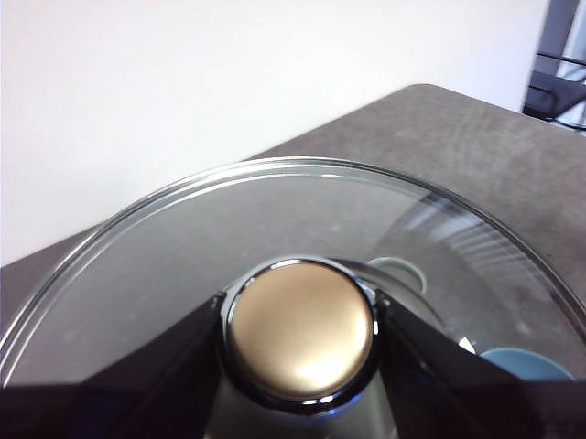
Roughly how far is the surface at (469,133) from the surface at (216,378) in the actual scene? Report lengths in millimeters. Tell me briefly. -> The Euclidean distance from the surface at (469,133) to the surface at (216,378) measures 858 mm.
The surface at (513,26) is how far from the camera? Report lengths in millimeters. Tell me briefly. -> The surface at (513,26) sits 1176 mm from the camera.
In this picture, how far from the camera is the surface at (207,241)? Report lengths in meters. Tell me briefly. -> Relative to the camera, the surface at (207,241) sits at a depth of 0.21 m.
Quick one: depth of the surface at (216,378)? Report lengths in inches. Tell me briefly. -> Seen from the camera, the surface at (216,378) lies at a depth of 4 in.
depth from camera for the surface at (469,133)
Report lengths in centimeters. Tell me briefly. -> The distance between the lens and the surface at (469,133) is 85 cm.
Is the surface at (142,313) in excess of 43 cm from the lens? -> No.
